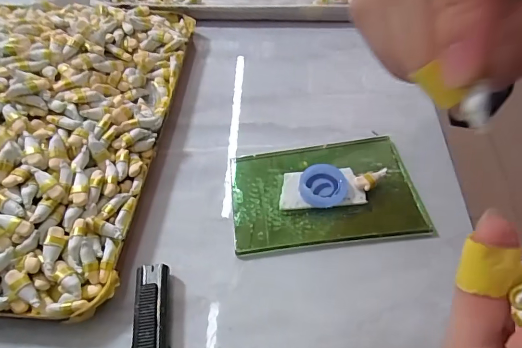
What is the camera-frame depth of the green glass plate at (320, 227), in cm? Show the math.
Opposite edges: (232, 208), (416, 188)
Physical span across the view ≈ 10.6 cm
Span in the image = √((416 - 232)² + (208 - 188)²) = 185 px
Focal length ≈ 380 px
Depth = focal length · physical span / span in the image = 380 · 10.6 / 185 = 21.8 cm
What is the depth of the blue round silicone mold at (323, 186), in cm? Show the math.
Opposite edges: (298, 186), (349, 186)
Physical span across the view ≈ 2.9 cm
Span in the image = 349 - 298 = 51 px
Depth = focal length · physical span / span in the image = 380 · 2.9 / 51 = 21.6 cm
